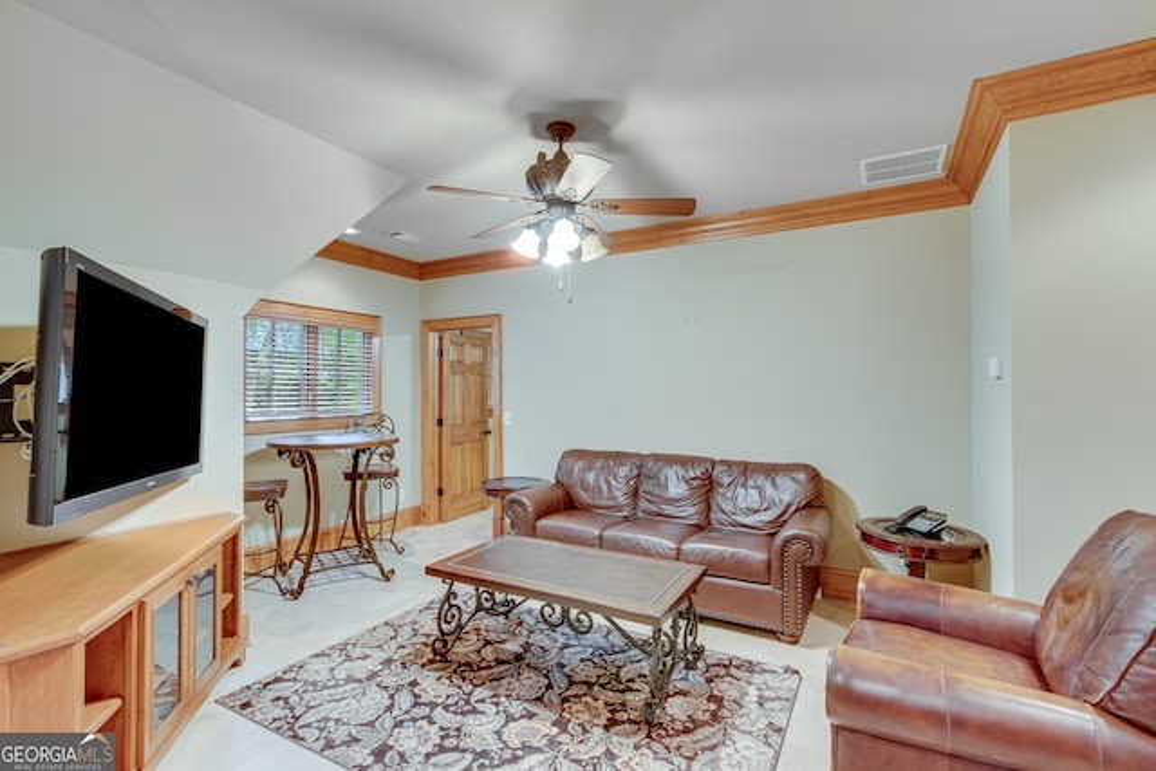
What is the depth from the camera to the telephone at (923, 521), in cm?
293.1
